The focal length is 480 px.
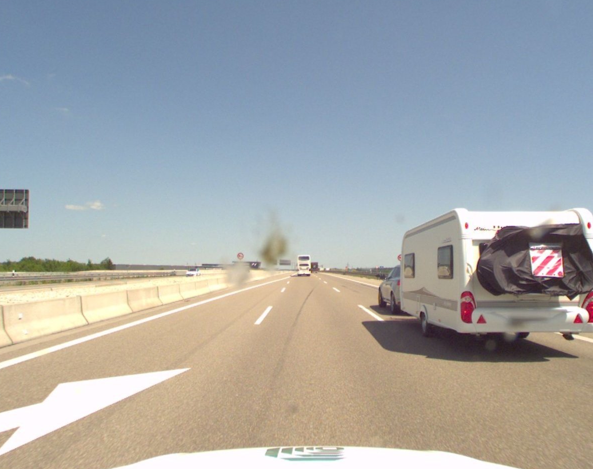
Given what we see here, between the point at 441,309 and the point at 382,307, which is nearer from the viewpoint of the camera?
the point at 441,309

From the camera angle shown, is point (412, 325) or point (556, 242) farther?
point (412, 325)

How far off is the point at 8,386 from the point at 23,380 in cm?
25

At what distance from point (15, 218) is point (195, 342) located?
4780 cm

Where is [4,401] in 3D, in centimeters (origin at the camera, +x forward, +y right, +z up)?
(548, -335, -190)

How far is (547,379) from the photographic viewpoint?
6.36m

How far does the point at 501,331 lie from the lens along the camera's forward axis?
6.87 metres

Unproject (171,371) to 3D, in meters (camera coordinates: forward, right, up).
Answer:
(7.08, -1.84, -2.00)

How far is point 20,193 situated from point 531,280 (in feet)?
175

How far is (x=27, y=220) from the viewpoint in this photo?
49.2 metres

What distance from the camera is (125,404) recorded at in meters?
5.42

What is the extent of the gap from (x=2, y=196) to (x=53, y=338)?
46290 millimetres

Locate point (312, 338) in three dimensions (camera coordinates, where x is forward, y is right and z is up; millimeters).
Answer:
(10240, 351, -2210)

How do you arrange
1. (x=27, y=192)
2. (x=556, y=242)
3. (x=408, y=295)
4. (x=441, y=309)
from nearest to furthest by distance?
(x=556, y=242)
(x=441, y=309)
(x=408, y=295)
(x=27, y=192)

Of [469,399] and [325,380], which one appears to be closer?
[469,399]

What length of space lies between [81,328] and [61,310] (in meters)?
0.70

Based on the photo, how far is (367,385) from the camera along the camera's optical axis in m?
6.19

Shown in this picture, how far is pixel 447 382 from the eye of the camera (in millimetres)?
6249

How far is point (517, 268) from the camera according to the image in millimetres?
6502

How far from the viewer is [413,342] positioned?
9612 millimetres

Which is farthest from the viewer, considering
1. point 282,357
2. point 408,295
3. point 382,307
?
point 382,307

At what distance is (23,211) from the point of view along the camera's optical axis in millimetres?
48814

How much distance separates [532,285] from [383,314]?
30.2 feet
